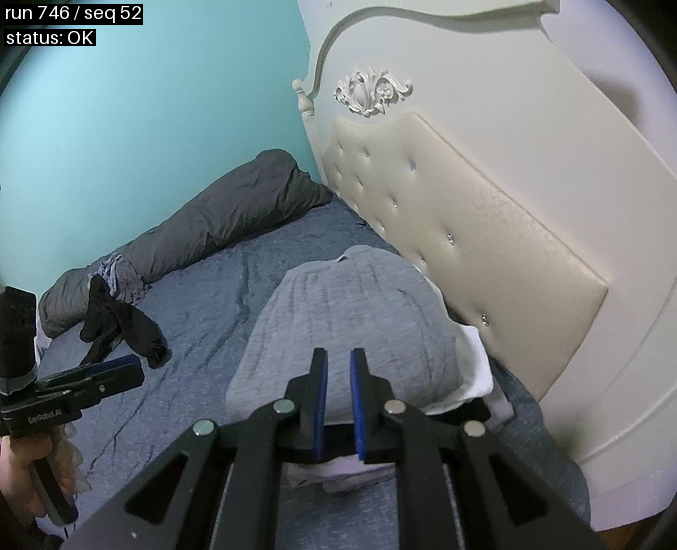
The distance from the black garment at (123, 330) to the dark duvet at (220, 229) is fifty-three centimetres.
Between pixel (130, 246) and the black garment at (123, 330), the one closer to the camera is the black garment at (123, 330).
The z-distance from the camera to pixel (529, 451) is twenty-one centimetres.
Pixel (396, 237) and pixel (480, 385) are forty-three centimetres apart.
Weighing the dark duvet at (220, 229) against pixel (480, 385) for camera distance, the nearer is pixel (480, 385).
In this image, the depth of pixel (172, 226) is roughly ninety-three centimetres.
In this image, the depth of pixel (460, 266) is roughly thirty-seven centimetres.
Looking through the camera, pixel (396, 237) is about fifty-eight centimetres away.
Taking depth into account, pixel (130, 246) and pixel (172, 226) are twenty-seven centimetres apart.
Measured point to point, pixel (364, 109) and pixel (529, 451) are sixty-seven centimetres apart.
